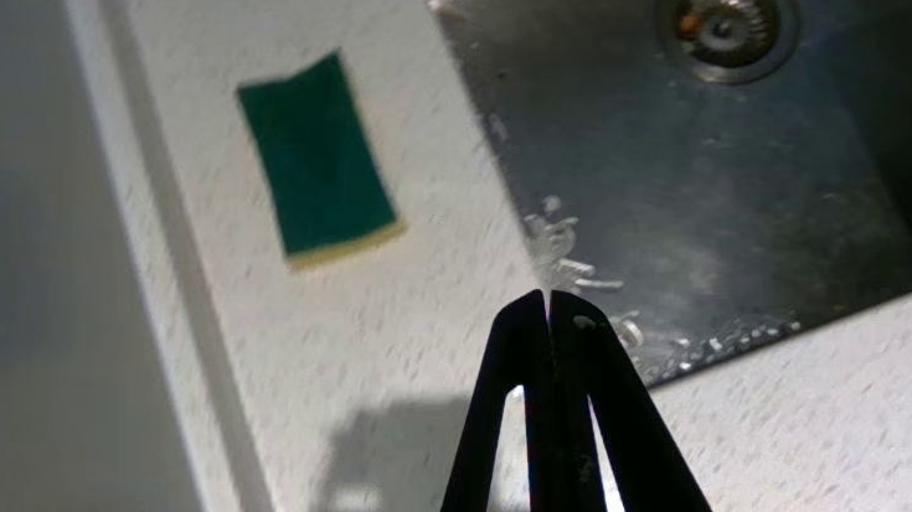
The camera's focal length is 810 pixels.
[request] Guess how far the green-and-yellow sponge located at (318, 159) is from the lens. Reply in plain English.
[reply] Roughly 41.2 cm from the viewpoint.
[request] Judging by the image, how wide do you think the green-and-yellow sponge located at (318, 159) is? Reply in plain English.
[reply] 5.7 cm
